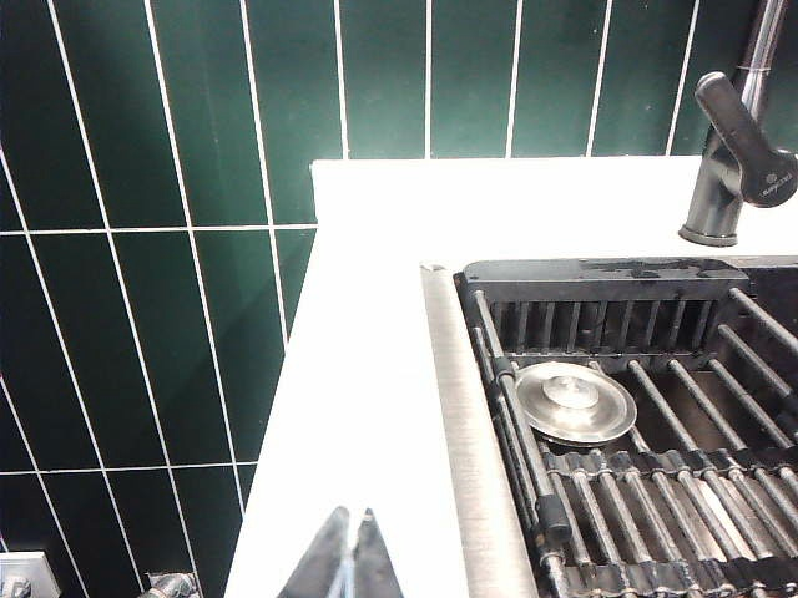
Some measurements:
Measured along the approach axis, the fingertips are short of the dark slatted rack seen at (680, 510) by 6 in.
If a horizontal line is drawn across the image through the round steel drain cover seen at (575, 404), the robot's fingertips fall below it.
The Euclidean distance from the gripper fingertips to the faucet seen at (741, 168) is 17 in.
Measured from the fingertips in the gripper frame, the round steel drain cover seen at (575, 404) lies 5 in right, 6 in down and 9 in forward.
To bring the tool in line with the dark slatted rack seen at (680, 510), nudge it right.
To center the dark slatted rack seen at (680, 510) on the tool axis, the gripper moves 6 in right and 7 in down.
